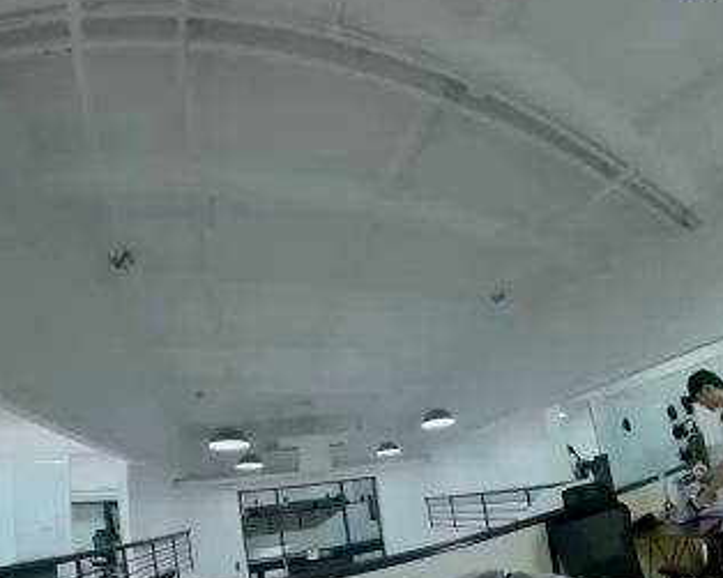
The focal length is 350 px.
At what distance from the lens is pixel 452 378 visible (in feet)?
20.995

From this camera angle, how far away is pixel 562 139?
7.354 feet

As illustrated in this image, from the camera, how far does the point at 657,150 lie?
2.201 metres

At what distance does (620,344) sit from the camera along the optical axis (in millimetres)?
3286

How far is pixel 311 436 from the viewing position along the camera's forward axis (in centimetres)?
696.8

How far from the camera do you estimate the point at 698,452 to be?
2.060m

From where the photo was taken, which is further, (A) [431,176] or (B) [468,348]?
(B) [468,348]

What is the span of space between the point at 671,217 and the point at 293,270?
3.877m

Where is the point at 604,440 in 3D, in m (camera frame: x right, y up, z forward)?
(4.234, -2.574, 4.718)

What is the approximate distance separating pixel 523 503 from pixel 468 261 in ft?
13.547

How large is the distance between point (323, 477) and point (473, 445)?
11.265 ft

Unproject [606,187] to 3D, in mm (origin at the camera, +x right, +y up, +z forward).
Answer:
(2026, 1048, 2648)

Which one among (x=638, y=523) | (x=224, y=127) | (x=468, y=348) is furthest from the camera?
(x=468, y=348)

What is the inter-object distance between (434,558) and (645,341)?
3443 mm

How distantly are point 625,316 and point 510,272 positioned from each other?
59.10 inches

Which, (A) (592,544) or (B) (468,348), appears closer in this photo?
(A) (592,544)

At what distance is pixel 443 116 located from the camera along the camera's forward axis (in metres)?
2.431

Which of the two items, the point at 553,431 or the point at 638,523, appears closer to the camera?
the point at 638,523

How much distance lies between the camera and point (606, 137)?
6.976 ft

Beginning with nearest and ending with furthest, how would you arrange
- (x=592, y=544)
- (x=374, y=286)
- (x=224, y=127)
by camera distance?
(x=592, y=544), (x=224, y=127), (x=374, y=286)

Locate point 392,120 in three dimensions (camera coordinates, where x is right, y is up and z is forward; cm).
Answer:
(15.5, 116.6, 250.3)

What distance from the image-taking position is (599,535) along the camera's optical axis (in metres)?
1.172

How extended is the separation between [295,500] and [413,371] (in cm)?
392.3
